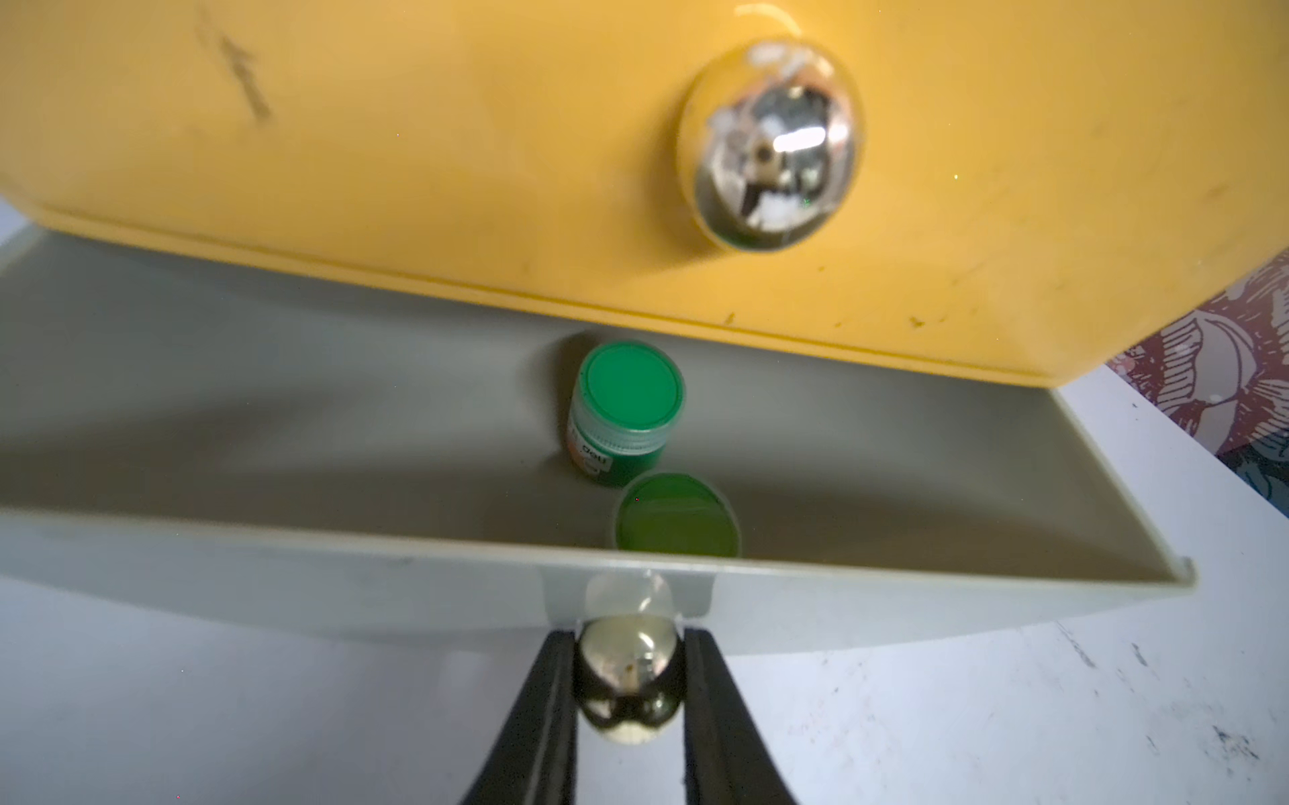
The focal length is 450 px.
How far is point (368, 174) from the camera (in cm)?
6.3
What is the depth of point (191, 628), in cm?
12.4
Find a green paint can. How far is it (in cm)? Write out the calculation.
Position in the image: (628, 392)
Edge pixels: (572, 394), (670, 431)
Size in pixels = √((670 − 572)² + (431 − 394)²) = 105 px
Physical size ≈ 2.9 cm
Distance = focal length × physical size ÷ size in pixels = 450 × 2.9 ÷ 105 = 12.4 cm
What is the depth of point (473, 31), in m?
0.051
